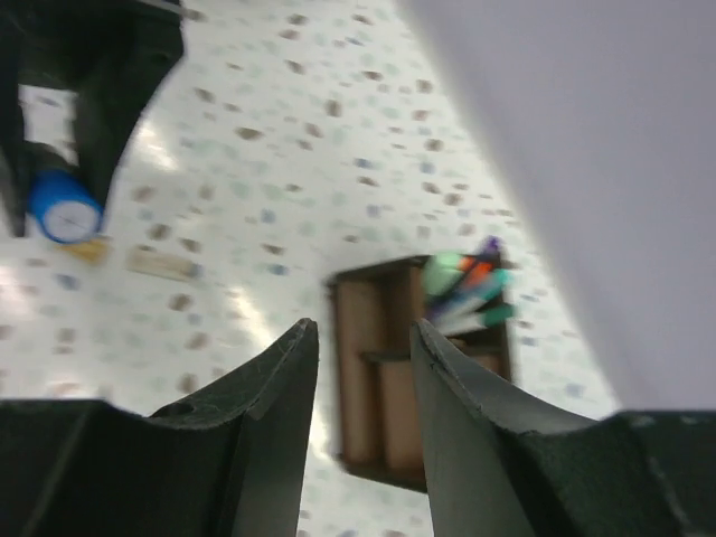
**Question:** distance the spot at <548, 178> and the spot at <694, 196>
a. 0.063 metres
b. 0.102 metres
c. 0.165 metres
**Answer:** c

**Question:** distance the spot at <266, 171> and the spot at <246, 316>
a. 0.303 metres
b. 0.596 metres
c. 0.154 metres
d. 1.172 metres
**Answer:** c

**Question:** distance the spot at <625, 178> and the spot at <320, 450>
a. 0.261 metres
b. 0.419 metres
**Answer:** b

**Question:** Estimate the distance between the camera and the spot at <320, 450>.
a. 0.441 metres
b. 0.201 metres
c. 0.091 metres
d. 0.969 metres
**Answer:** a

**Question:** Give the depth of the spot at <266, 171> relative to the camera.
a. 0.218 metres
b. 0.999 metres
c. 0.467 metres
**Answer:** c

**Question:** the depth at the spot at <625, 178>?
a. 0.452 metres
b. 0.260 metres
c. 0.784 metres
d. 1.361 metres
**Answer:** a

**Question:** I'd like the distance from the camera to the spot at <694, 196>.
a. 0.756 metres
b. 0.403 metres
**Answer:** b

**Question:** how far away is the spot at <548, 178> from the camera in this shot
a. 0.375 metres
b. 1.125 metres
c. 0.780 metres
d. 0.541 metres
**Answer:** d

